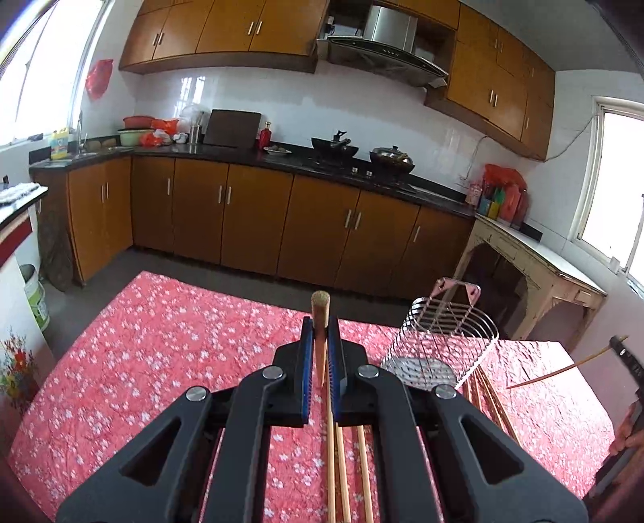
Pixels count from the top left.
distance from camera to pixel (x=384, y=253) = 5.0 feet.
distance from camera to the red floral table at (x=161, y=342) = 1.0 feet.
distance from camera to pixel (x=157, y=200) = 4.4 feet.
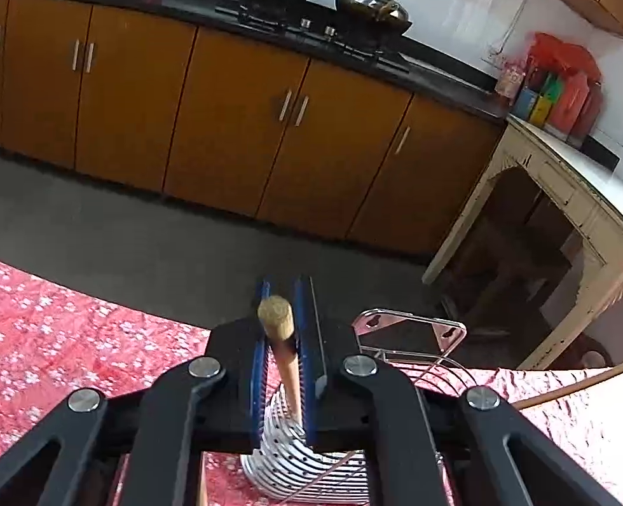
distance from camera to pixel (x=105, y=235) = 4.0 feet.
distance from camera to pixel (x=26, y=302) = 1.0 feet.
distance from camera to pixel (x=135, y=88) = 3.7 feet.
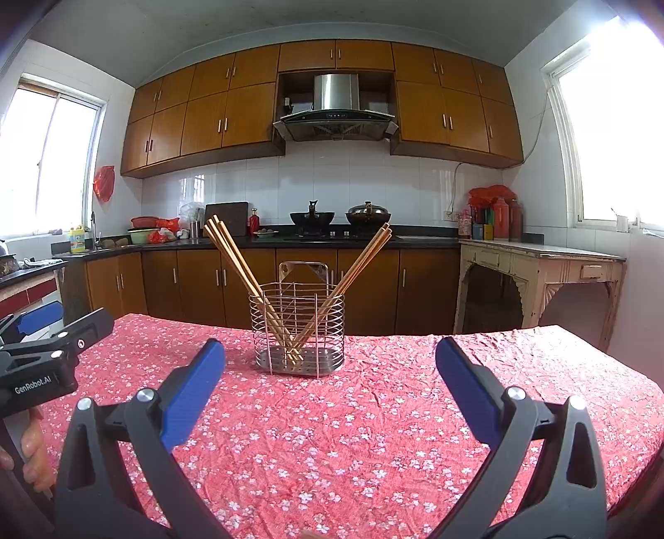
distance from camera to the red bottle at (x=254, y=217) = 6.6 feet.
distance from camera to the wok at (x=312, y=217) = 5.4 feet.
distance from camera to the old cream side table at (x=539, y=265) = 2.2 feet.
